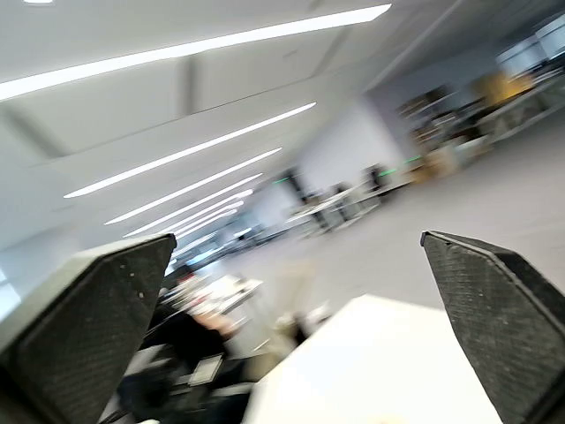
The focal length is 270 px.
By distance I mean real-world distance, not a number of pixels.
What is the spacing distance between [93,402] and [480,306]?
0.098 metres

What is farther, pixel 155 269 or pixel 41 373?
pixel 155 269

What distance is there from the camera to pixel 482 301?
0.226ft

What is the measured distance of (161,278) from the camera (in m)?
0.088

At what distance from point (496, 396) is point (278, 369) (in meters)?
0.768

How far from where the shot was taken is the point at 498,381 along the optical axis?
6.6cm

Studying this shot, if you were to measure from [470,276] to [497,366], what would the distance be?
0.073ft

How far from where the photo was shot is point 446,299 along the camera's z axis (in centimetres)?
8.6

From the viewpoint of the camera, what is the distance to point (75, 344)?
0.059 meters

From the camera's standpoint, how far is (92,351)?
6.3 cm

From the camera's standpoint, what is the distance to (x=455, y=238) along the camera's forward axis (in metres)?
0.081

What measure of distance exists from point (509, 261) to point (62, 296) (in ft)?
0.329

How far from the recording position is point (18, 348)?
48mm

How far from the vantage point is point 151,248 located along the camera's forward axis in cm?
8.3

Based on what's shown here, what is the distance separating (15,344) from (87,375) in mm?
19

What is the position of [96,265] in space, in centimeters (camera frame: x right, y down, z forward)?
(-4.6, 0.9, 6.4)

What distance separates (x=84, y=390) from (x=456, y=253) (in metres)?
0.101

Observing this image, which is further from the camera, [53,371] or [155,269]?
[155,269]

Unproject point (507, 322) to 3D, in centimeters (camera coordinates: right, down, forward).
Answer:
(4.9, 2.2, 6.1)

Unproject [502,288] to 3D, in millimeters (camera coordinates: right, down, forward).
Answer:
(48, 14, 61)
